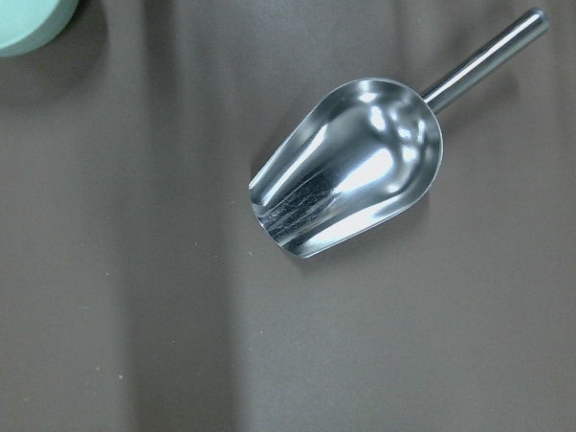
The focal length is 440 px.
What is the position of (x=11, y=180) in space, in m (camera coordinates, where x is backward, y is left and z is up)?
(-0.355, 0.221, 0.028)

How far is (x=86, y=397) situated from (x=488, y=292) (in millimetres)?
331

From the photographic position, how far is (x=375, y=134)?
0.323m

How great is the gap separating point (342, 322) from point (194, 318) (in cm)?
11.7

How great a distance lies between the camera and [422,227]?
1.137 feet

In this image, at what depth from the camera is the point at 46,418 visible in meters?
0.358

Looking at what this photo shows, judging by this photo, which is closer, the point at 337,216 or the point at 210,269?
the point at 337,216

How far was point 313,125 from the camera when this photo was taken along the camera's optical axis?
31.8 cm

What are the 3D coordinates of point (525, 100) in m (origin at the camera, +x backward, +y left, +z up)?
(-0.342, -0.185, 0.090)

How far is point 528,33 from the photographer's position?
291 mm

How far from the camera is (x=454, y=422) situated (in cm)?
34.9

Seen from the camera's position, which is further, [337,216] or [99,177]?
[99,177]

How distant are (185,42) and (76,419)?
313 mm

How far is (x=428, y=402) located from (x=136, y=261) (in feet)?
0.843

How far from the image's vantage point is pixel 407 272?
347 mm

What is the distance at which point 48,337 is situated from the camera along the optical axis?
1.170 feet

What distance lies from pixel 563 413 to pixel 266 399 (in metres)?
0.236

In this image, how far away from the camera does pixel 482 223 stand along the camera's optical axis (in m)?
0.345

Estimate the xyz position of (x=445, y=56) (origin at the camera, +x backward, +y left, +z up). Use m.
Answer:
(-0.343, -0.123, 0.125)

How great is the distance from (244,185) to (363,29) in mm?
153

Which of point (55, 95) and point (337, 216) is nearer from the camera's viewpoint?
point (337, 216)
